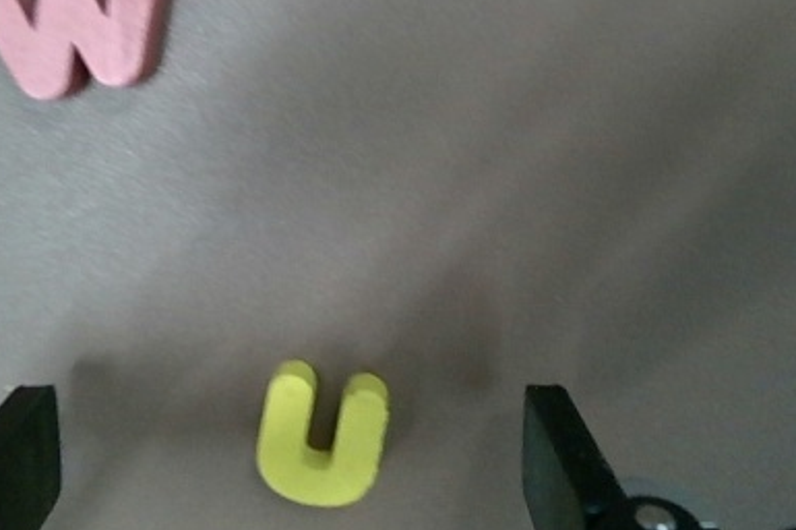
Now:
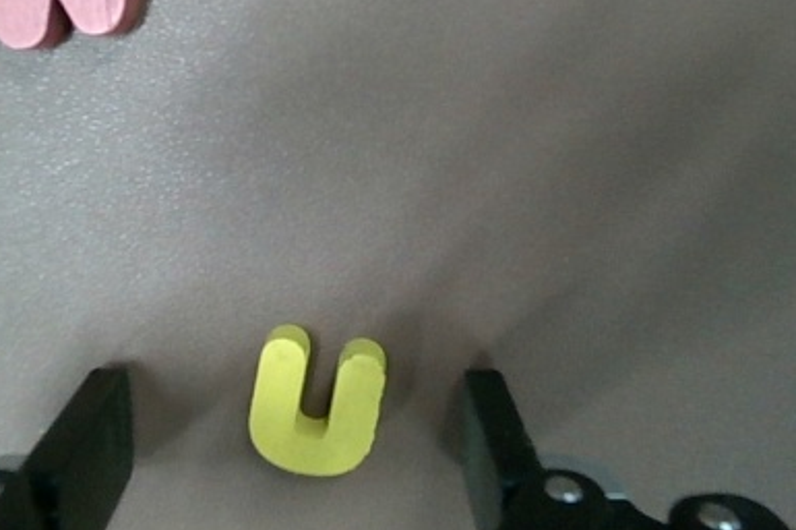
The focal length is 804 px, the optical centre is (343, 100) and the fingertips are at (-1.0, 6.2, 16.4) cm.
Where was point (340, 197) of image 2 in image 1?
[343, 233]
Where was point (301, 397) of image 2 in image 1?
[307, 430]
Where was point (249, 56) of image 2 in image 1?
[257, 105]
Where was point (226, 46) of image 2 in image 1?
[236, 95]
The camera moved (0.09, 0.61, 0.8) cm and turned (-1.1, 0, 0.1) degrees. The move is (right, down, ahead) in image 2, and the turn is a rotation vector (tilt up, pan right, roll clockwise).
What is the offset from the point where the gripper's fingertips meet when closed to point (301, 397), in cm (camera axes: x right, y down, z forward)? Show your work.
In image 1: (307, 430)
Lens distortion: small, but the shift is too small to rely on once the turn is undone
Depth by eye ≈ 14.9 cm
Right of the camera = (x - centre x) × depth / focal length = (301 - 343) × 14.9 / 804 = -0.8 cm
Down from the camera = (y - centre y) × depth / focal length = (397 - 100) × 14.9 / 804 = 5.5 cm
From the fingertips = (right, down, depth) - fingertips = (-0.8, 5.5, 14.9) - (-1.0, 6.2, 16.4) = (0.2, -0.7, -1.5) cm
Between the fingers? yes
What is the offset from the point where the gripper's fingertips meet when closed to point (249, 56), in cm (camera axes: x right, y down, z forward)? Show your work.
In image 1: (257, 105)
Lens distortion: small
Corrected for the turn = (257, 105) rotated by (1.1, 0, -0.1) degrees = (257, 90)
Parallax in y = 90 - 56 = 34 px
Pixels from centre = 90 - 100 = -10 px
Depth = (focal length × move down - pixels from centre × move ahead) / parallax = (804 × 0.61 - (-10) × 0.8) / 34 = (490.44 - (-8)) / 34 = 498.44 / 34 = 14.7 cm
Right of the camera = (x - centre x) × depth / focal length = (249 - 343) × 14.7 / 804 = -1.7 cm
Down from the camera = (y - centre y) × depth / focal length = (56 - 100) × 14.7 / 804 = -0.8 cm
From the fingertips = (right, down, depth) - fingertips = (-1.7, -0.8, 14.7) - (-1.0, 6.2, 16.4) = (-0.7, -7.0, -1.7) cm
Between the fingers? no
